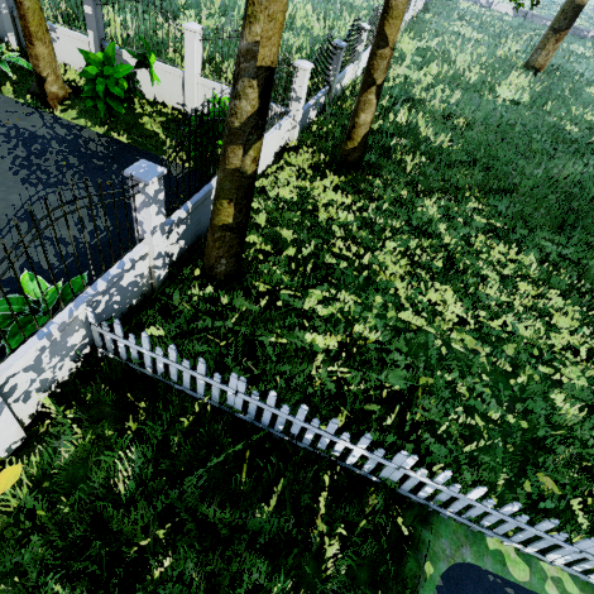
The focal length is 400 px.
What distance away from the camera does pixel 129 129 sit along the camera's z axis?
11438 millimetres

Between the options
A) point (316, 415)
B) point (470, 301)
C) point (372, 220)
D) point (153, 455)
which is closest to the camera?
point (153, 455)

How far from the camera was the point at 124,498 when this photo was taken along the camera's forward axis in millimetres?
5363

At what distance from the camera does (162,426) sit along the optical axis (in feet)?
20.1

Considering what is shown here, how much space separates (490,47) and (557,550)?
2927 centimetres

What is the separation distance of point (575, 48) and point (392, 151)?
2993 cm

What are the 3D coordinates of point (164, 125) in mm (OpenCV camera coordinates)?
(-3919, -5119, 11835)

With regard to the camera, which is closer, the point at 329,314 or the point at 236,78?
the point at 236,78

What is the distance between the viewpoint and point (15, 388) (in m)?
5.26

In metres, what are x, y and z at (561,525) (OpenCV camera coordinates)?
(3.72, 3.18, 5.79)

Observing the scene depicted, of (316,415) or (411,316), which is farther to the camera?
(411,316)

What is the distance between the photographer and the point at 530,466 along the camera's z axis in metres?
6.26

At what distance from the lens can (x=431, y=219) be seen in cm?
1030

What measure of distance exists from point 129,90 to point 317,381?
29.8ft

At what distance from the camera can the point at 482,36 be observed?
27279mm

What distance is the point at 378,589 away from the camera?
17.2 feet

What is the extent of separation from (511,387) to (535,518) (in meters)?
2.16

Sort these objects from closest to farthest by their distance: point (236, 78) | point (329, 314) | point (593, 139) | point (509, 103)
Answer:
point (236, 78), point (329, 314), point (593, 139), point (509, 103)

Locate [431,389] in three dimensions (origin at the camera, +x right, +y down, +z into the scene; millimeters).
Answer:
(2418, 1643, 7303)

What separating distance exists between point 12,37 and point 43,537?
600 inches

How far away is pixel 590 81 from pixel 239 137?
95.6ft

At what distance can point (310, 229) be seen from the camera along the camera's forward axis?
9219mm
